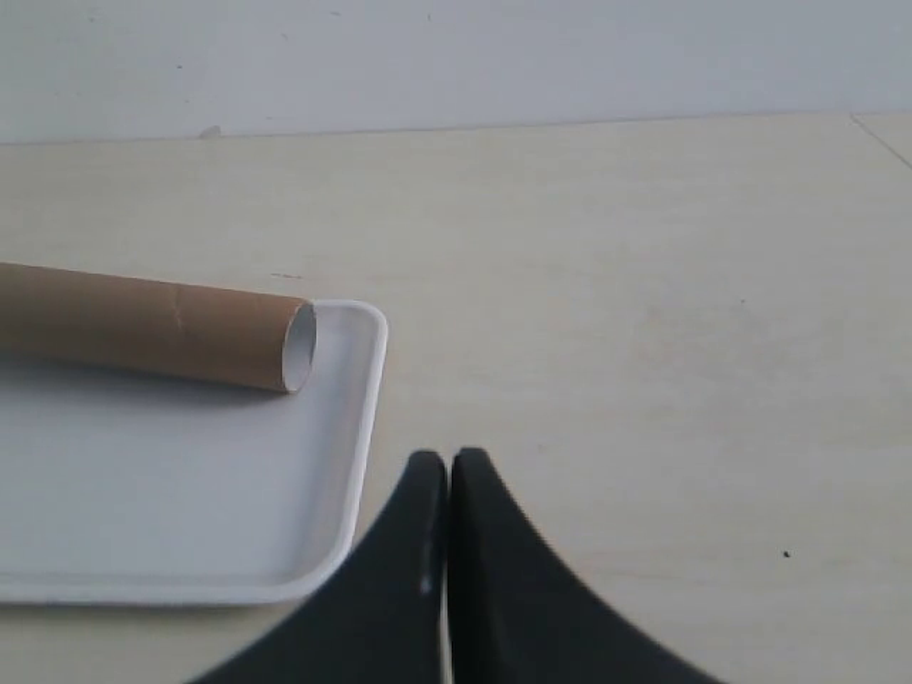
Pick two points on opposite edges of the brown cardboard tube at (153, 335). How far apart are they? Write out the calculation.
Real size ≈ 4.7 cm
Edge pixels: (149, 371), (160, 282)
Size in pixels = √((160 - 149)² + (371 - 282)²) = 90 px
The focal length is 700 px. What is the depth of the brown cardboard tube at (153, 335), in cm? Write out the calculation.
Depth = focal length × real size / size in pixels = 700 × 4.7 / 90 = 36.6 cm
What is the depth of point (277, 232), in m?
0.521
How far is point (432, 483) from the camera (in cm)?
10.2
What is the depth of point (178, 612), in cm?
28.0
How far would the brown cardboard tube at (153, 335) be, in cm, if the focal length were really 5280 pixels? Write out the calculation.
Depth = focal length × real size / size in pixels = 5280 × 4.7 / 90 = 275.7 cm
